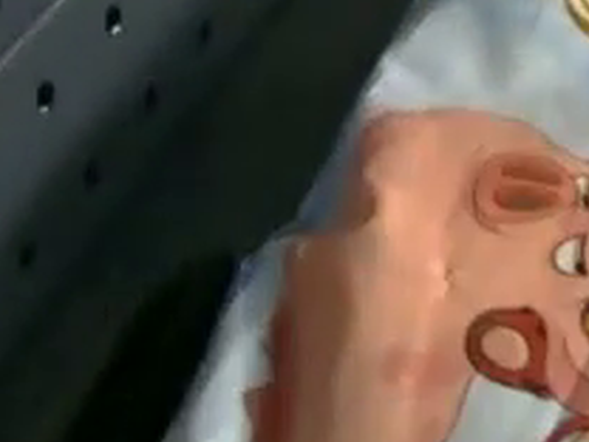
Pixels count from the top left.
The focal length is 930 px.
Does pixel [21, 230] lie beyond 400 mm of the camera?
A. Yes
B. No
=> B
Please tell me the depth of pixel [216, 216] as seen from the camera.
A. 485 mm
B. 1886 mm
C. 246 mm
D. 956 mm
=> C
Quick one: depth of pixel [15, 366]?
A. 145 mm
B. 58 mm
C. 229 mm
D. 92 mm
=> C
